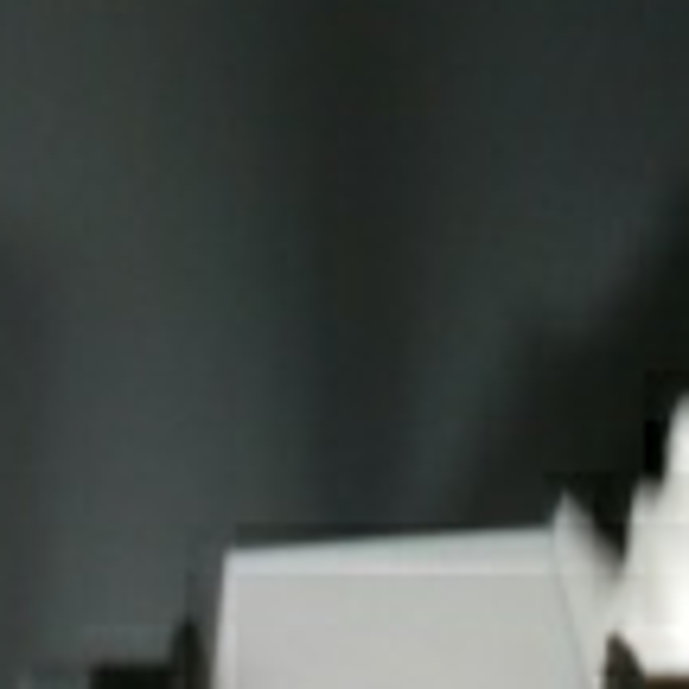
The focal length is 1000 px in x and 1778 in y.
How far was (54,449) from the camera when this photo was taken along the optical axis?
0.527 feet

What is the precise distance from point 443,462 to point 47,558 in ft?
0.211

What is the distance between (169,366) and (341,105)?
36 mm

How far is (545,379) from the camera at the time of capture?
161 mm

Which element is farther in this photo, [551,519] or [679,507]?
[551,519]

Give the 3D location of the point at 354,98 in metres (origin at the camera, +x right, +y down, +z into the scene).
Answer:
(0.001, -0.021, 0.150)

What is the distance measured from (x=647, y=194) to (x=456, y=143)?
30mm

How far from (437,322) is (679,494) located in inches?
1.51

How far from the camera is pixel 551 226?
6.13 inches

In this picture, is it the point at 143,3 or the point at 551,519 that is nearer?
the point at 143,3

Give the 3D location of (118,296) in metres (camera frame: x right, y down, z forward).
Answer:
(-0.035, -0.004, 0.156)

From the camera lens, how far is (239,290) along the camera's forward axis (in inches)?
6.15

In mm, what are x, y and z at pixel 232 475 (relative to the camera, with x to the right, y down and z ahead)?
(-18, 12, 163)

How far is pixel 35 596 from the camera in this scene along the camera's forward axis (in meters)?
0.166

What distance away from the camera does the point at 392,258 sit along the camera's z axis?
156 millimetres

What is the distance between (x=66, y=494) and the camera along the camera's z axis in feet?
0.533

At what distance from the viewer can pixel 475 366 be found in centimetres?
16.0

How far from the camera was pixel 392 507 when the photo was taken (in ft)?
0.542

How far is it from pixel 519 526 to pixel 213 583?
0.165 ft
